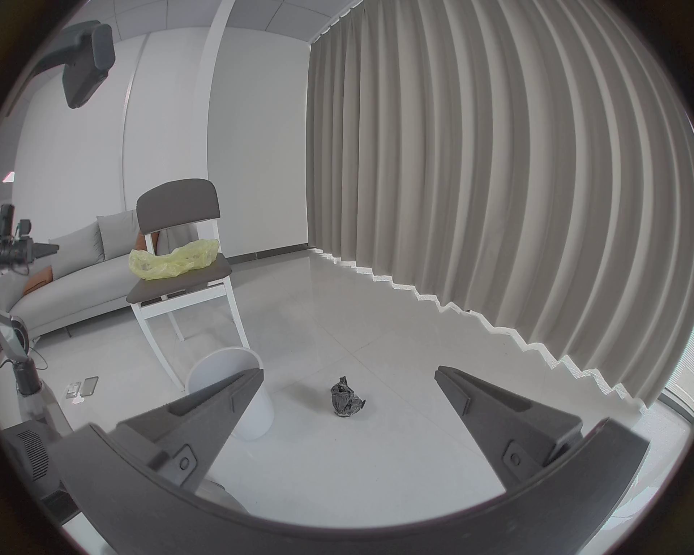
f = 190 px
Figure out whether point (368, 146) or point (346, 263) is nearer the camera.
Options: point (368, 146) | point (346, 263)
point (368, 146)
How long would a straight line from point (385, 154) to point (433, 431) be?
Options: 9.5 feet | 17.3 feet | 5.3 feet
5.3 feet
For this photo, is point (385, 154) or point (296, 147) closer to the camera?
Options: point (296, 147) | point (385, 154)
point (385, 154)
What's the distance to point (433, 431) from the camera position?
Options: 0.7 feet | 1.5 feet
1.5 feet
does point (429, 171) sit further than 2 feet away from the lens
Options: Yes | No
Yes
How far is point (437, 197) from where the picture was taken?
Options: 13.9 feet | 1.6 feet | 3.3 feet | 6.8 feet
3.3 feet
